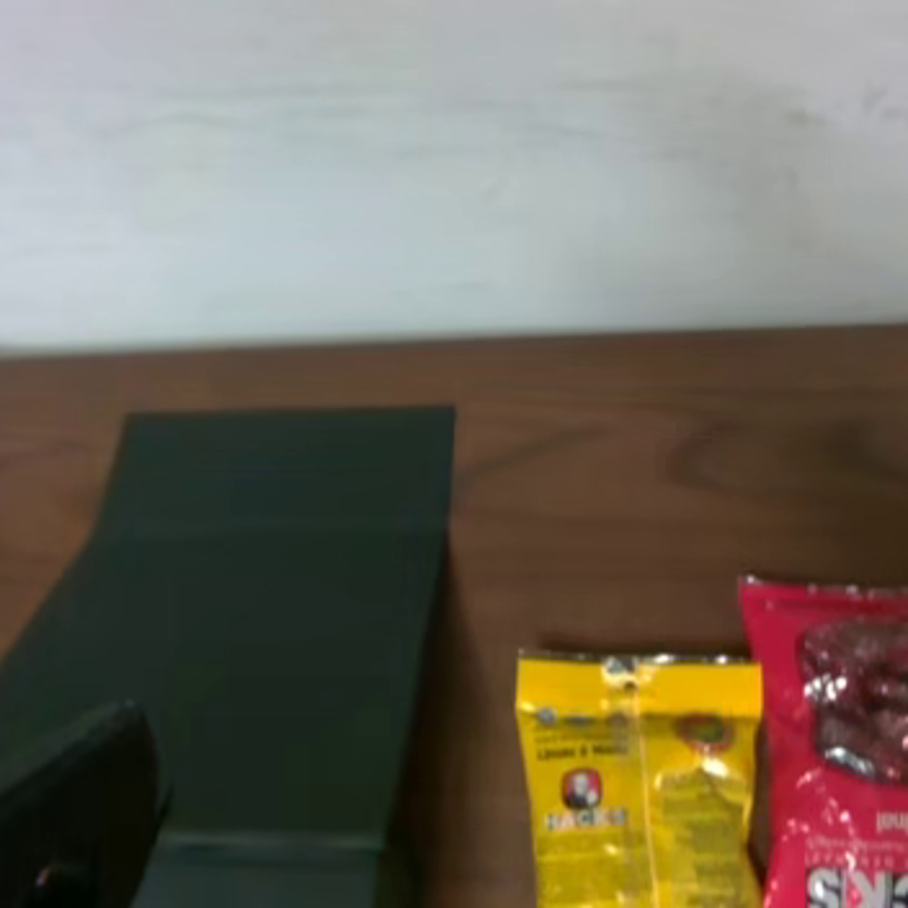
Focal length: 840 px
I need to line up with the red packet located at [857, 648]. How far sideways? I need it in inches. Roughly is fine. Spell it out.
six inches right
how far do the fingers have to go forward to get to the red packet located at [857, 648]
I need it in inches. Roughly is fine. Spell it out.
ten inches
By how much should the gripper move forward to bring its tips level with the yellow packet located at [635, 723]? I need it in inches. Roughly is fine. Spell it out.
nine inches
